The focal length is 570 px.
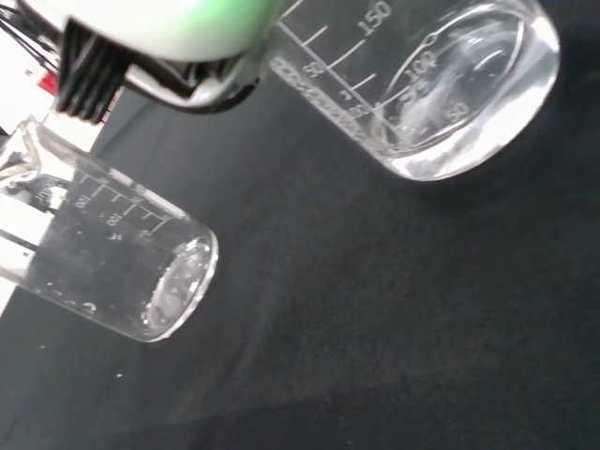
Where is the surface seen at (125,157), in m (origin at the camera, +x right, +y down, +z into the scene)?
(-0.165, -0.064, 0.535)

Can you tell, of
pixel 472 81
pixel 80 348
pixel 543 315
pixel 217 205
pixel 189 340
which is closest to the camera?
pixel 543 315

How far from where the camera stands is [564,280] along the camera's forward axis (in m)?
0.125

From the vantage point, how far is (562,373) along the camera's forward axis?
0.115m

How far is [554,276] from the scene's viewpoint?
0.420 ft

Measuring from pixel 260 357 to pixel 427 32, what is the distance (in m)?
0.117

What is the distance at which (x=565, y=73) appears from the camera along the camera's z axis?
0.158 m

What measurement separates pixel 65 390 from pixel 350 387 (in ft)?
0.748

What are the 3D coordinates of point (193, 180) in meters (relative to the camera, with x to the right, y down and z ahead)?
(-0.067, -0.028, 0.352)

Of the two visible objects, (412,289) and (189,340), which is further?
(189,340)

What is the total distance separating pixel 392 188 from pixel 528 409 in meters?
0.091

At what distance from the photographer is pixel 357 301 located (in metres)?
0.174

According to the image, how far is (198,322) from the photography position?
0.805 ft

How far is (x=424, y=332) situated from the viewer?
0.483 feet

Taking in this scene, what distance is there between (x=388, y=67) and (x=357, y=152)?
0.253 feet

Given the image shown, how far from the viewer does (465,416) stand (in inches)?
4.95

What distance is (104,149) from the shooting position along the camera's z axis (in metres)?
0.633

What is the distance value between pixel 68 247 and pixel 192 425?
0.291ft

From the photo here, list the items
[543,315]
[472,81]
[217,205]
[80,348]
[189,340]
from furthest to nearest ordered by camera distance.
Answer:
[80,348] > [217,205] > [189,340] > [472,81] > [543,315]

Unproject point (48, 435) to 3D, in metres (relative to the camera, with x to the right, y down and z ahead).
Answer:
(-0.135, 0.111, 0.306)

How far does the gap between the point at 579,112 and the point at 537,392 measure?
74mm

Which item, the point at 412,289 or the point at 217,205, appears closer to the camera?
the point at 412,289
